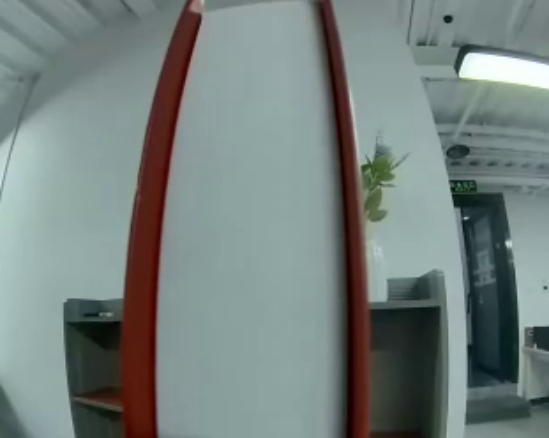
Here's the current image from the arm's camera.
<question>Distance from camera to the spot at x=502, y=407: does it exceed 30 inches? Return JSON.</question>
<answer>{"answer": true}</answer>
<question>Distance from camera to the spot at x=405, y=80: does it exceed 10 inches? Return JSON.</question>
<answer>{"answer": true}</answer>
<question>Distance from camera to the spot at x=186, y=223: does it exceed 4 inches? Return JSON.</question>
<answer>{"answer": false}</answer>
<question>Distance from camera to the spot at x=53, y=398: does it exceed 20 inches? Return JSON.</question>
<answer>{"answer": true}</answer>
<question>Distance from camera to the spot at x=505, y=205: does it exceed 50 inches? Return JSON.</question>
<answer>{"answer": true}</answer>
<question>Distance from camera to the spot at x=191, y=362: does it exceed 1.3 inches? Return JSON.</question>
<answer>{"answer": true}</answer>
